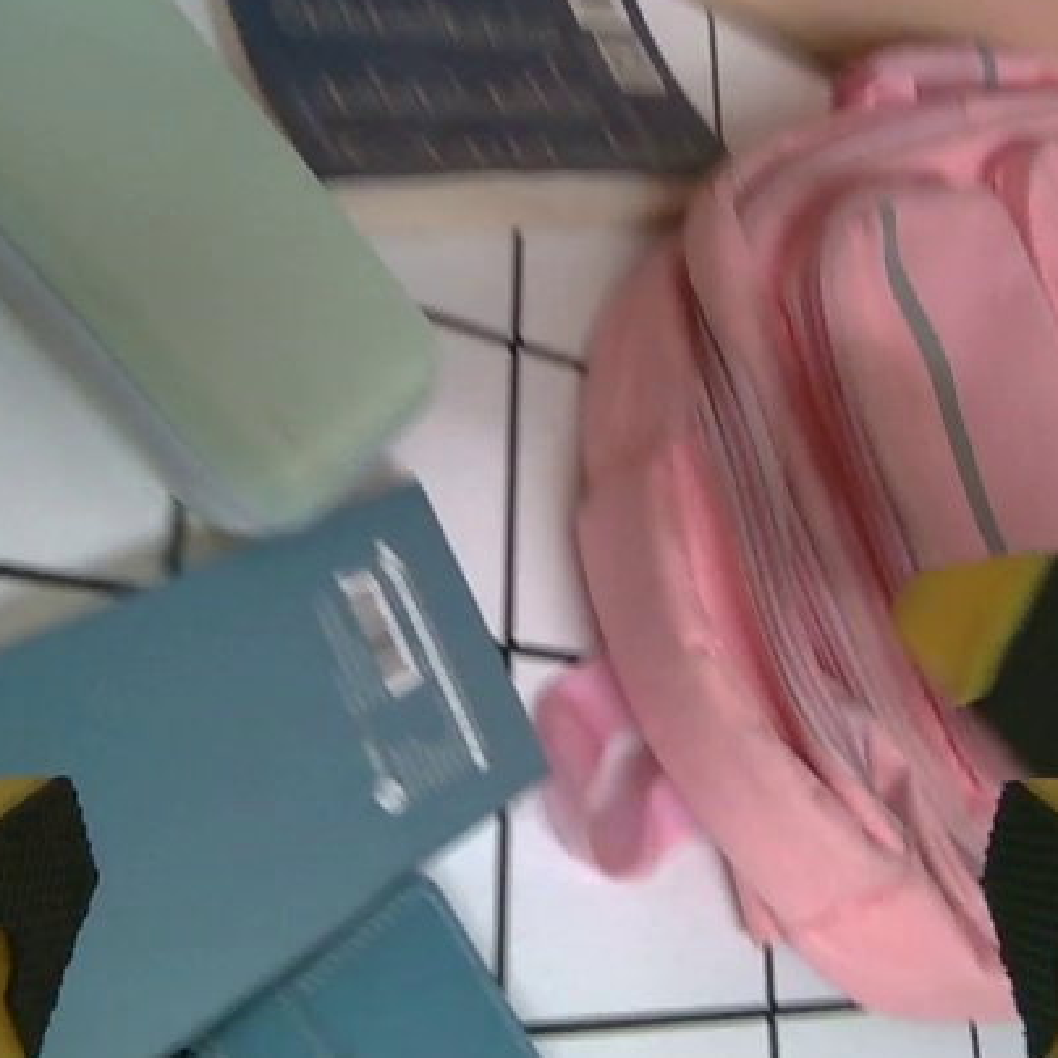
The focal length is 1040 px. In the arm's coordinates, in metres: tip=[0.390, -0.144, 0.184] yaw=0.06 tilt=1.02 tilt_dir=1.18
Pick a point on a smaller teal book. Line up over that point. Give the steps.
Smaller teal book: pixel (401, 996)
Going straight down, the gripper lands at: (72, 870)
Error right in the picture ≈ 0.074 m
Error up in the picture ≈ -0.026 m
Picture right, in the arm's axes = (cos(yaw), sin(yaw)) = (cos(0.06), sin(0.06)) = (0.998, 0.060)
Picture up, in the arm's axes = (-sin(yaw), cos(yaw)) = (-0.060, 0.998)
Move = error right · picture right + error up · picture up = 0.074 · (0.998, 0.060) + (-0.026) · (-0.060, 0.998) = (0.075, -0.022) m
Target = tip + move = (0.390, -0.144) + (0.075, -0.022) = (0.465, -0.166) m
Distance to move = √(0.075² + (-0.022)²) = 0.078 m
Already lined up (within 0.02 m)? 0.078 ≥ 0.02, so no
